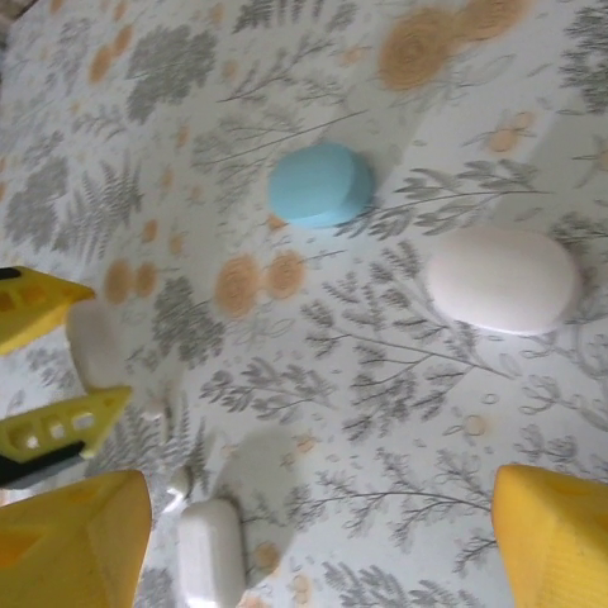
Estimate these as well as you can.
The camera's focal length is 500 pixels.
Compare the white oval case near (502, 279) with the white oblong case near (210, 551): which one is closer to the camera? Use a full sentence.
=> Between the white oval case near (502, 279) and the white oblong case near (210, 551), the one closer to the camera is the white oval case.
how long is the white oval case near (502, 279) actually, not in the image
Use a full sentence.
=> In the real world, the longest dimension of the white oval case near (502, 279) is about 5.9 cm.
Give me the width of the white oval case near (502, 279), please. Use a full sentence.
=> The white oval case near (502, 279) is roughly 4.0 cm across.
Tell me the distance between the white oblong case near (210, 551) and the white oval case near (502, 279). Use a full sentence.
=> distance from the white oblong case near (210, 551) to the white oval case near (502, 279) is roughly 21.5 cm
